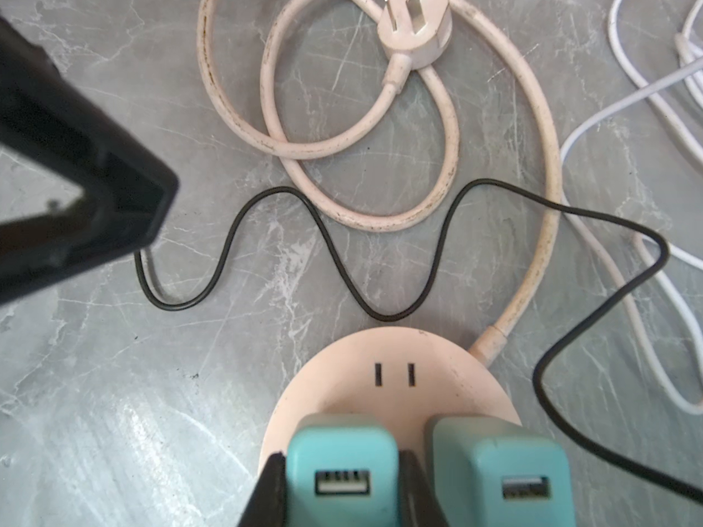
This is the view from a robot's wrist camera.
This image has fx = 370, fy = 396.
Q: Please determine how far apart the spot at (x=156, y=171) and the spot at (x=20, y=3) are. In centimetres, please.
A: 24.1 cm
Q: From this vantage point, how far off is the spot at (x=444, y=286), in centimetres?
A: 18.2 cm
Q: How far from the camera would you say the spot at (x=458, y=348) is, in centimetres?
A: 14.7 cm
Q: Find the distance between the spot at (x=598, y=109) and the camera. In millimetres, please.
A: 210 mm
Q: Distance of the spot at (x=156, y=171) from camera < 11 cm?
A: yes
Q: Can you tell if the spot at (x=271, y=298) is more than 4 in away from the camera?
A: yes
